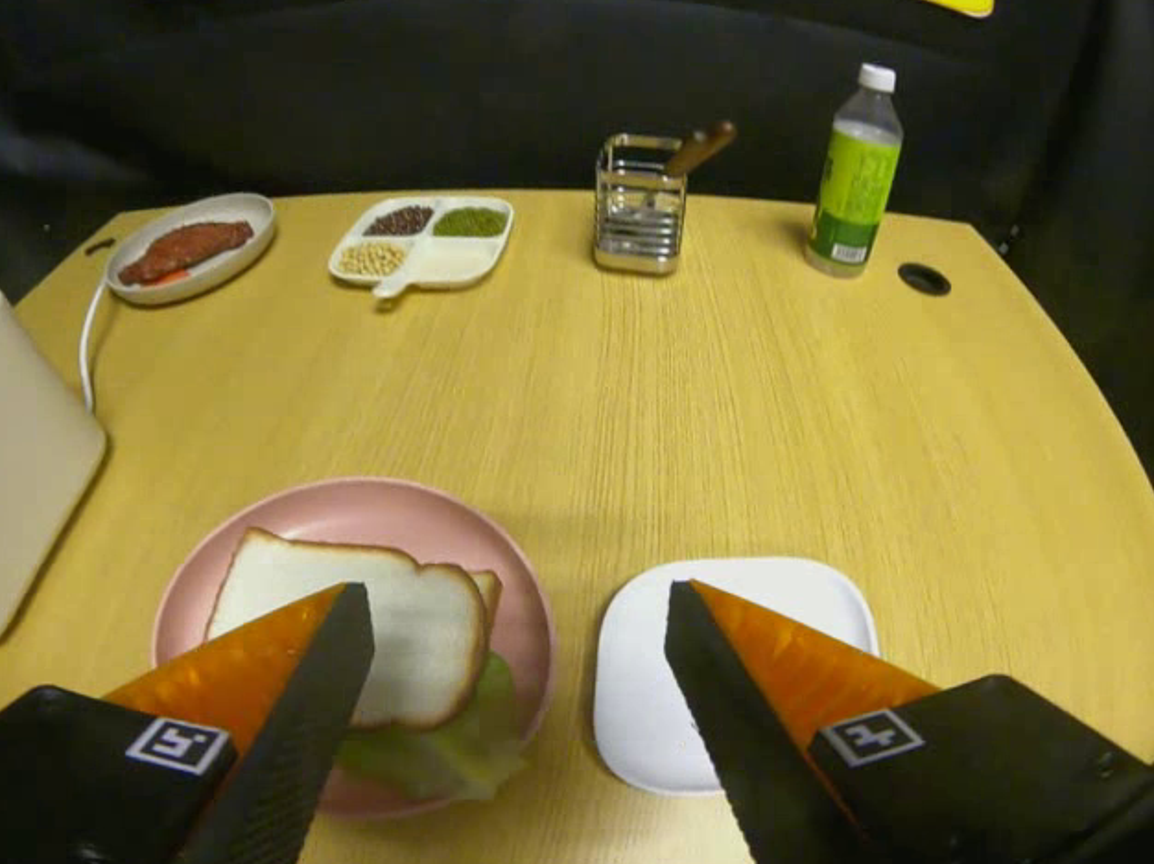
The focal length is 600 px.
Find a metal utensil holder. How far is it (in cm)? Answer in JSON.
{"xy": [640, 207], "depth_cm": 47.5}
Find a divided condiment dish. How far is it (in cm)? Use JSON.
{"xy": [423, 238], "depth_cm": 54.0}
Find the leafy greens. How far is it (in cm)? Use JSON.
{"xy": [454, 748], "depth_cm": 20.9}
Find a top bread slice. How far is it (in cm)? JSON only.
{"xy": [415, 629], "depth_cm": 24.7}
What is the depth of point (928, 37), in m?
0.48
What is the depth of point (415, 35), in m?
0.56
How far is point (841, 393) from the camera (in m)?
0.38
